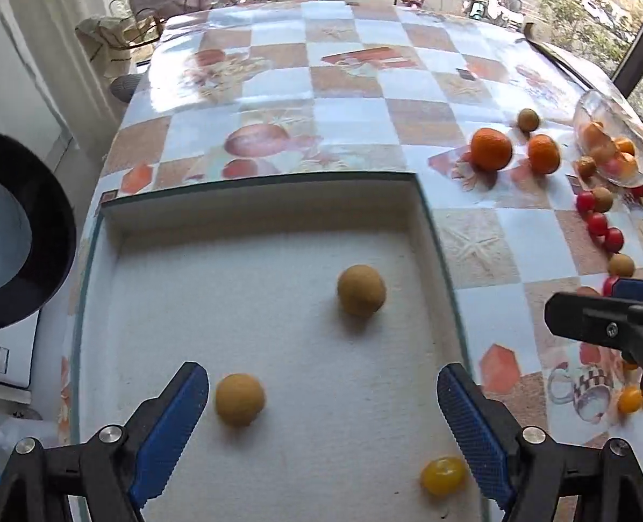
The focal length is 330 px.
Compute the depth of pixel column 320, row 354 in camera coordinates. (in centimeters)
about 17.8 centimetres

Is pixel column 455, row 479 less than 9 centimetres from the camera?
no

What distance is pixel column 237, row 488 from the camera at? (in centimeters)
about 14.2 centimetres

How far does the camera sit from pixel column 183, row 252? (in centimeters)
about 20.4 centimetres

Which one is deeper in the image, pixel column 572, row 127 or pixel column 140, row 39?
pixel column 140, row 39

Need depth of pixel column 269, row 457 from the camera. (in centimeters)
about 15.1 centimetres

